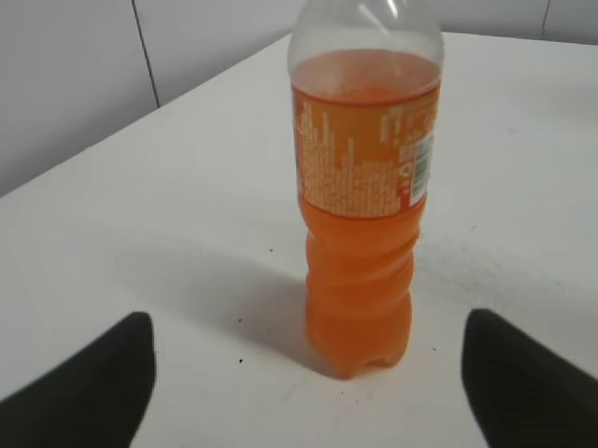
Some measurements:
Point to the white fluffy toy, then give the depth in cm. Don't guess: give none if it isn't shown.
none
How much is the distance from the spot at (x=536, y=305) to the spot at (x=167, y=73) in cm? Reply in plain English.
That's roughly 50.7 centimetres.
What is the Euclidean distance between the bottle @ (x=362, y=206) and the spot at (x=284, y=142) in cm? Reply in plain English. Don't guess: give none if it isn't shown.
About 26.0 centimetres.
